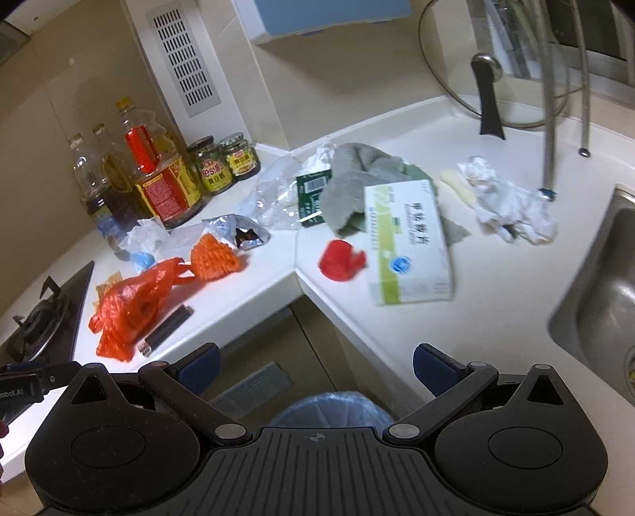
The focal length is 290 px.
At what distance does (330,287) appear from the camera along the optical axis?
30.4 centimetres

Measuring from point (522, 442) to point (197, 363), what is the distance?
0.109 metres

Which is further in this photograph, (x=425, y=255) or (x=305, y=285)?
(x=305, y=285)

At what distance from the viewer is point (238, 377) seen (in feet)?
1.333

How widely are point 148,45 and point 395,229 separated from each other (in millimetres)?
658

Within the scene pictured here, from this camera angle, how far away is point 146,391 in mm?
74

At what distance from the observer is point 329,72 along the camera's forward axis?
45.2cm

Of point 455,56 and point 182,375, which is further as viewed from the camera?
point 455,56

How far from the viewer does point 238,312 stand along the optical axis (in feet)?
1.076

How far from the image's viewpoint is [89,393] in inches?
2.48

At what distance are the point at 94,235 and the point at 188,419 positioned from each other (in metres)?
0.872

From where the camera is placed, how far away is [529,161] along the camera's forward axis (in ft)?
1.260

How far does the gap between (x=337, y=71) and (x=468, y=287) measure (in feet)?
1.480

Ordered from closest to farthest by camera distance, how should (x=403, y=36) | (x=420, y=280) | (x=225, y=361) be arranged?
(x=420, y=280) → (x=225, y=361) → (x=403, y=36)

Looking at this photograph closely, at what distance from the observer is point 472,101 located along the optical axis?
554 mm

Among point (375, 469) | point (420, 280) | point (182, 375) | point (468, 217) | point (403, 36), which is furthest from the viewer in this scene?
point (403, 36)

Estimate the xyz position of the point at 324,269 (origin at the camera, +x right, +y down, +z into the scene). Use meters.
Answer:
(0.008, -0.005, 0.305)

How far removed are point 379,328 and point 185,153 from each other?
1.907 feet

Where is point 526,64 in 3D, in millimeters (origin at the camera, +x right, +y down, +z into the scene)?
(464, -461, 405)

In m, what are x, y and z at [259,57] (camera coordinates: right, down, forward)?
(-0.091, -0.353, 0.387)

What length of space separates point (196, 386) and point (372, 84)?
60.5 centimetres

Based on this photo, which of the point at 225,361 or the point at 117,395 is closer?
the point at 117,395

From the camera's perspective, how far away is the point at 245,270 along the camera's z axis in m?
0.371
